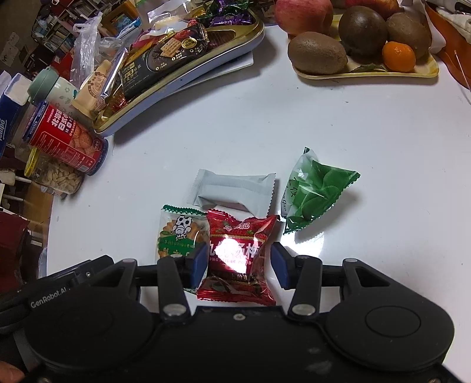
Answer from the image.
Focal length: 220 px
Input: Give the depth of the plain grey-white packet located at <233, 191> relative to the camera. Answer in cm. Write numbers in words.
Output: Eighteen centimetres.
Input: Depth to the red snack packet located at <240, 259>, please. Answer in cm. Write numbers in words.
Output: Fifteen centimetres.
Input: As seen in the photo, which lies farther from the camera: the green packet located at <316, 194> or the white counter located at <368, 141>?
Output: The white counter.
